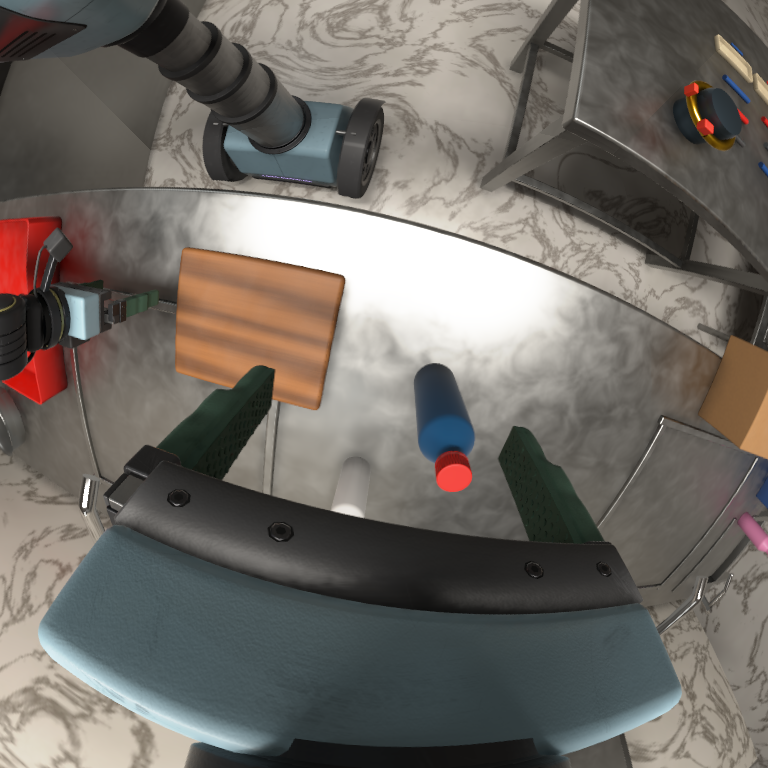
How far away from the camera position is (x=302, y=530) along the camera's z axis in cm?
5.6

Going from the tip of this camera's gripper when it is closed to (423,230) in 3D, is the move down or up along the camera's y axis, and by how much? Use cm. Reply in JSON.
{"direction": "up", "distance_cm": 21.3}

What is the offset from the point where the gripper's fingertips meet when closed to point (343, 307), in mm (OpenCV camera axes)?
(-59, -119, 302)

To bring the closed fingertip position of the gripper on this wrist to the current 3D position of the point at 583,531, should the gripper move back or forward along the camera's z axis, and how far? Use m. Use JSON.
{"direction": "back", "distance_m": 0.064}

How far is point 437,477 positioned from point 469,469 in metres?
0.03

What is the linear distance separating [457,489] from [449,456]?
32mm

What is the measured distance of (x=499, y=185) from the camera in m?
0.98

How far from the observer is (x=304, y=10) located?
2.578ft

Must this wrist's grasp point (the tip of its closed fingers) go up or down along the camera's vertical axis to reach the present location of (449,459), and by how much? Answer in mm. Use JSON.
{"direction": "down", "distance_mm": 51}

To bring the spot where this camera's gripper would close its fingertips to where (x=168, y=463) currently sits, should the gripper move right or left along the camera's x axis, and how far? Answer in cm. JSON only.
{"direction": "left", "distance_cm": 4.9}

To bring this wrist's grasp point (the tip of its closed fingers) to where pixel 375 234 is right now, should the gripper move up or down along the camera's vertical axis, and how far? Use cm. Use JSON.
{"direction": "up", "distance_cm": 20.9}

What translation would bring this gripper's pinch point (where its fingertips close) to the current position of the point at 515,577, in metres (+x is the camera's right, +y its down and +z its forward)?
(0.021, 0.023, -0.096)

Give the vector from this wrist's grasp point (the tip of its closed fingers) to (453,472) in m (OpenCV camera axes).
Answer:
(0.056, 0.061, 0.131)

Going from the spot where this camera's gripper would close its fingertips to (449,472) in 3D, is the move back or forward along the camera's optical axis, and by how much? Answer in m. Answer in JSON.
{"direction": "forward", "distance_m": 0.131}

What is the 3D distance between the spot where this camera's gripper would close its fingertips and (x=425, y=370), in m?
0.31

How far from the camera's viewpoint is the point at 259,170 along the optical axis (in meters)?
0.91

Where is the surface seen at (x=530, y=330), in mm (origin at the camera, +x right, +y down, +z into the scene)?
(209, -76, 451)

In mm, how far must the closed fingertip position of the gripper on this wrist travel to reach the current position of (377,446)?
395

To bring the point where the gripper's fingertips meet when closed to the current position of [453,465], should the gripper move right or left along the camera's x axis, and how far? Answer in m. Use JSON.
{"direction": "right", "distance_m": 0.055}
